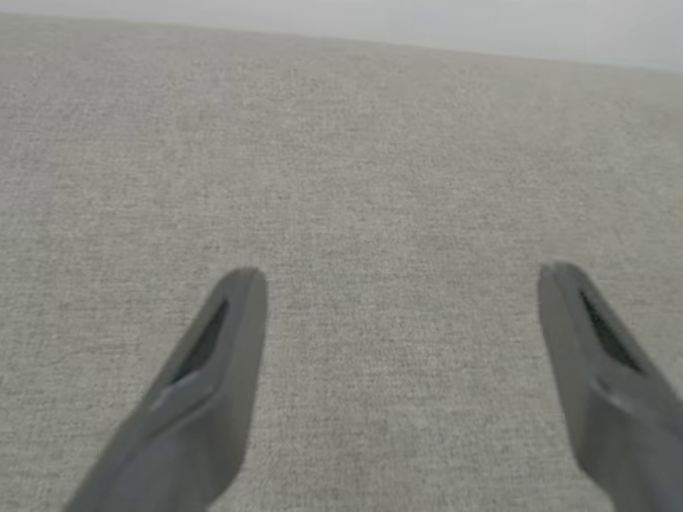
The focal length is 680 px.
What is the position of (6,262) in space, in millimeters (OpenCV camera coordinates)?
(-110, 2, 240)

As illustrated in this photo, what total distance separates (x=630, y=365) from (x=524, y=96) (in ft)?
1.012

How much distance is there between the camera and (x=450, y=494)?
190 millimetres

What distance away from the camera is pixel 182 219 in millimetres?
261

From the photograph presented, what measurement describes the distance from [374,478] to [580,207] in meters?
0.153

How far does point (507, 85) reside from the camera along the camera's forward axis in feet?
1.244

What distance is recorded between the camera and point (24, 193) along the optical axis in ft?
0.875

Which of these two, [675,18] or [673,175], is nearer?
[673,175]

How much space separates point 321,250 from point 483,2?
0.420 m

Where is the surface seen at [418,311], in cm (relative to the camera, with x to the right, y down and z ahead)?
(2.6, 1.8, 23.4)

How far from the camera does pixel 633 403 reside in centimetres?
7.6

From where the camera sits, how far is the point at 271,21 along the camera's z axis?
1.899ft

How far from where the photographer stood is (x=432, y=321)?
23.0 centimetres

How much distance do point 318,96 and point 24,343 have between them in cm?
18.5

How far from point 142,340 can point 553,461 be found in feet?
0.414

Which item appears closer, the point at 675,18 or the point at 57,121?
the point at 57,121

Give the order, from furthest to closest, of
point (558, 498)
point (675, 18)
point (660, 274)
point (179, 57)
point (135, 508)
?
point (675, 18) → point (179, 57) → point (660, 274) → point (558, 498) → point (135, 508)

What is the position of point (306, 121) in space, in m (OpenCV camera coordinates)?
(-0.016, -0.064, 0.322)

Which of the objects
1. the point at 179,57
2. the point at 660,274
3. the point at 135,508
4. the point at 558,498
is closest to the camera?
the point at 135,508

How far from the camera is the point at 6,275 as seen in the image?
23.6 centimetres

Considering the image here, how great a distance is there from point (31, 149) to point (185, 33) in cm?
13.8

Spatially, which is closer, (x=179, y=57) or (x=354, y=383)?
(x=354, y=383)

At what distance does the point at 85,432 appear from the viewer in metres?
0.197
